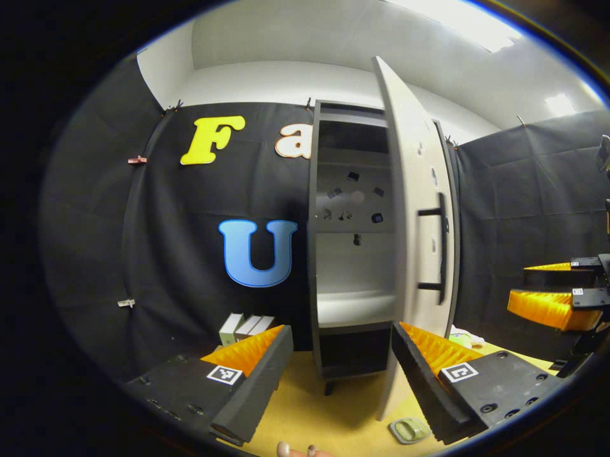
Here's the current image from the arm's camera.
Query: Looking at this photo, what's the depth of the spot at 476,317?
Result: 80.5 centimetres.
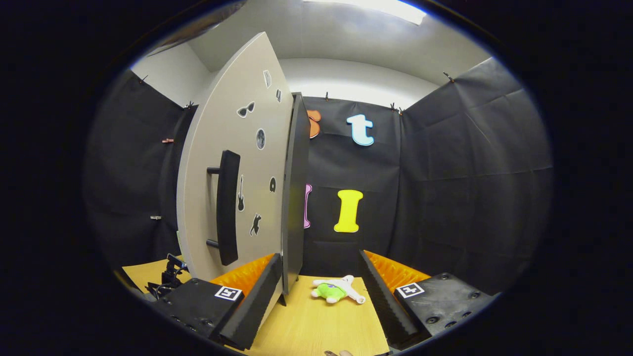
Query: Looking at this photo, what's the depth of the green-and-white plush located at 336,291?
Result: 51.7 centimetres.
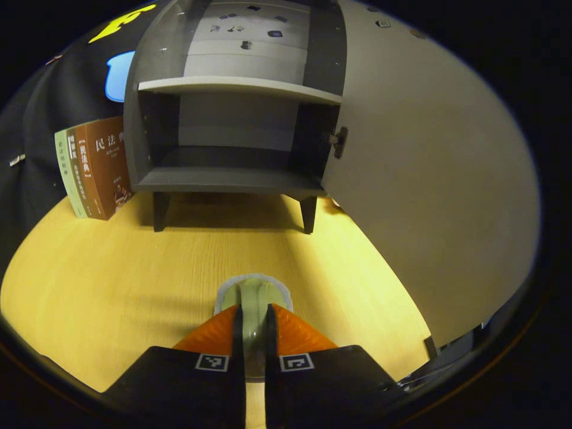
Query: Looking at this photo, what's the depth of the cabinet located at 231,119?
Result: 47.6 centimetres.
